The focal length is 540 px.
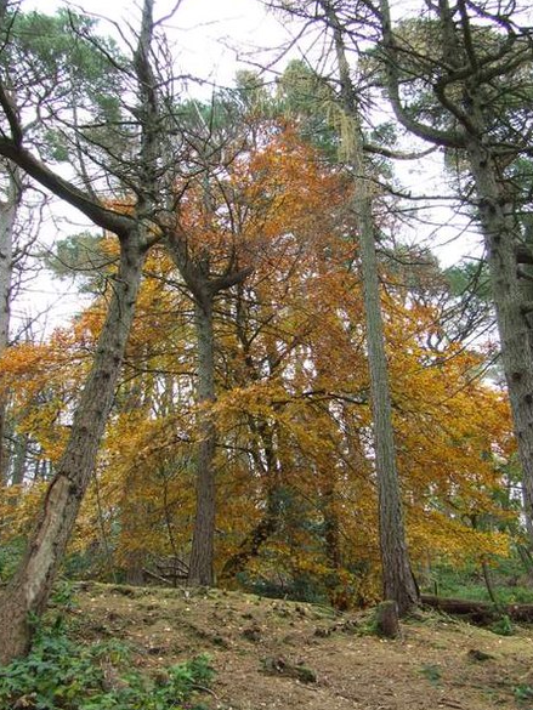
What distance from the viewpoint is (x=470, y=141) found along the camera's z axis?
4968 millimetres

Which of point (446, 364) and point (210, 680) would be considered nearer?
point (210, 680)

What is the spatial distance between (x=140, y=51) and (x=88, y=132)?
2570 mm

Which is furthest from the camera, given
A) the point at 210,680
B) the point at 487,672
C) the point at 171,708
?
the point at 487,672

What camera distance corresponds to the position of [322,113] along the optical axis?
894cm

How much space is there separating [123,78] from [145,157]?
83 cm

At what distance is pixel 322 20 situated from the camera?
14.3 ft

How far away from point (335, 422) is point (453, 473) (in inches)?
78.1

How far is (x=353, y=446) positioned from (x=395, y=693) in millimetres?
5125

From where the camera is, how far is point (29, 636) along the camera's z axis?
11.2ft

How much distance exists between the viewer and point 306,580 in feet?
28.3

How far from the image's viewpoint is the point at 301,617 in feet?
18.4

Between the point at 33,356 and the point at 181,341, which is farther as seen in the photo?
the point at 181,341

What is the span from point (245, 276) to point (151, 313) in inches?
64.8

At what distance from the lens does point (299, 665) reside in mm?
4170

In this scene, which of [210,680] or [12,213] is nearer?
[210,680]

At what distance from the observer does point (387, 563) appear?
21.7ft

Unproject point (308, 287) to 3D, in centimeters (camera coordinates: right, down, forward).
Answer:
(70, -111, 883)

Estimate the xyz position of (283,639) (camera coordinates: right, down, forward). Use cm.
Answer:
(15, 253, 480)

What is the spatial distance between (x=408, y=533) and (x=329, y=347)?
3.07m

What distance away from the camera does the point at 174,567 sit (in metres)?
10.2

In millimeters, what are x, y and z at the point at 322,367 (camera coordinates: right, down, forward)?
(913, 199, 8812)

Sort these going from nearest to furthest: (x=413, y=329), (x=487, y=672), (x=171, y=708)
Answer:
(x=171, y=708)
(x=487, y=672)
(x=413, y=329)
